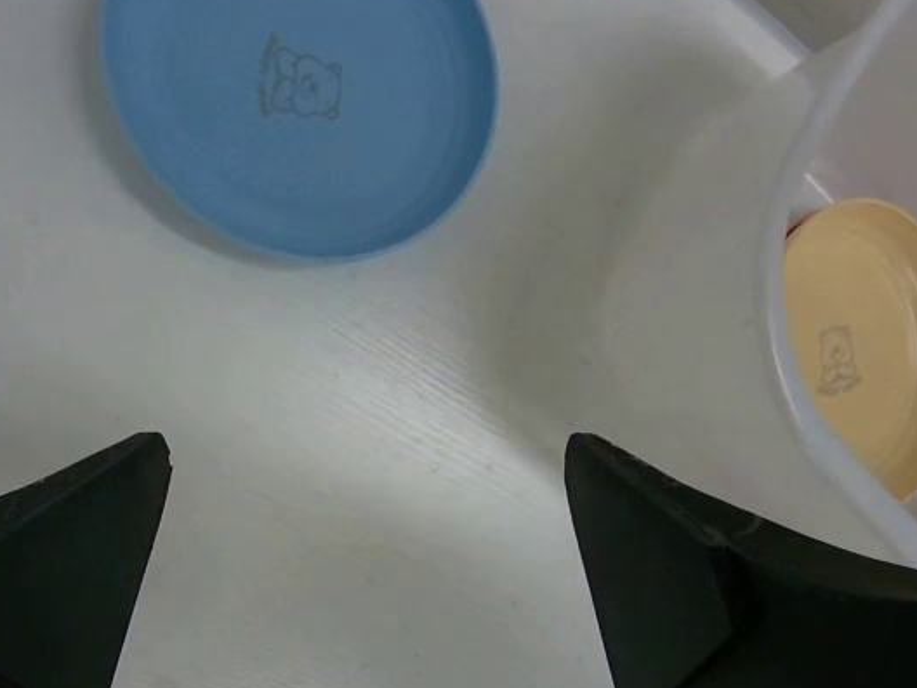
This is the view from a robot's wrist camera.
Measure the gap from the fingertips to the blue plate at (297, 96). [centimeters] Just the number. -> 25.8
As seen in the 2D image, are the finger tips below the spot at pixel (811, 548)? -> no
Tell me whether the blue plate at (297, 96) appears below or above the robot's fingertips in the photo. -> above
